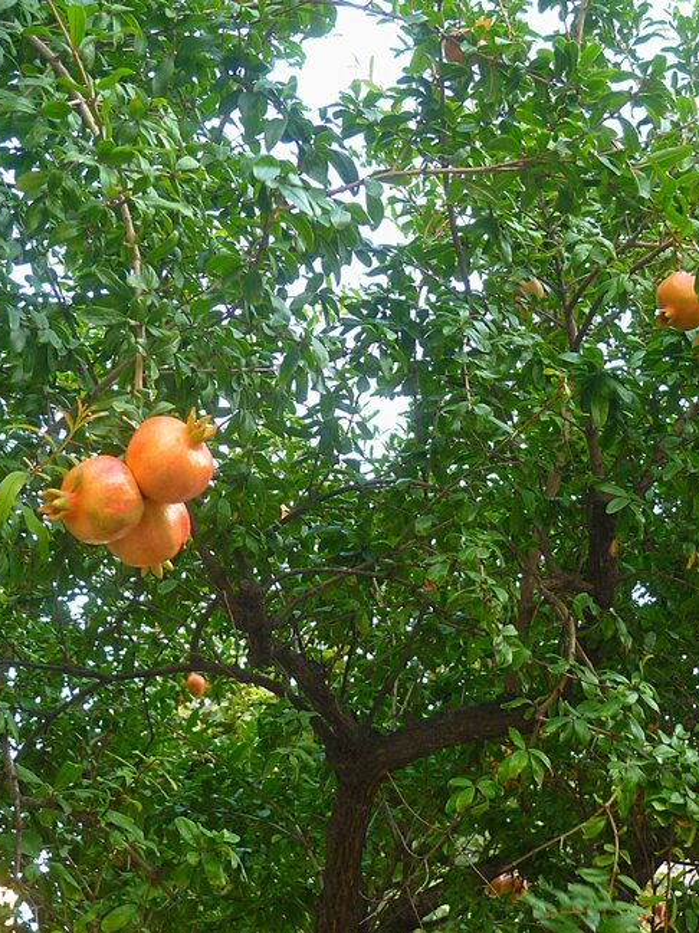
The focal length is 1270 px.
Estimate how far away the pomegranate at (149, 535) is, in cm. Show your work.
Endpoints: (184, 504), (128, 566)
Physical span: about 11.5 cm
Apparent span = sqrt((184 - 128)^2 + (566 - 504)^2) = 84 px
Distance from the camera = focal length * physical span / apparent span = 1270 * 11.5 / 84 = 173.9 cm
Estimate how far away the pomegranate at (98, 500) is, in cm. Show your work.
Endpoints: (49, 520), (121, 459)
Physical span: about 12.3 cm
Apparent span = sqrt((121 - 49)^2 + (520 - 459)^2) = 94 px
Distance from the camera = focal length * physical span / apparent span = 1270 * 12.3 / 94 = 166.2 cm
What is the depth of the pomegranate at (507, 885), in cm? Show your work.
Endpoints: (488, 885), (527, 885)
Physical span: about 13.1 cm
Apparent span = 527 - 488 = 39 px
Distance from the camera = focal length * physical span / apparent span = 1270 * 13.1 / 39 = 426.6 cm
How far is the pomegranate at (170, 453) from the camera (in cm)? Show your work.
Endpoints: (169, 416), (169, 504)
Physical span: about 11.6 cm
Apparent span = 504 - 416 = 88 px
Distance from the camera = focal length * physical span / apparent span = 1270 * 11.6 / 88 = 167.4 cm
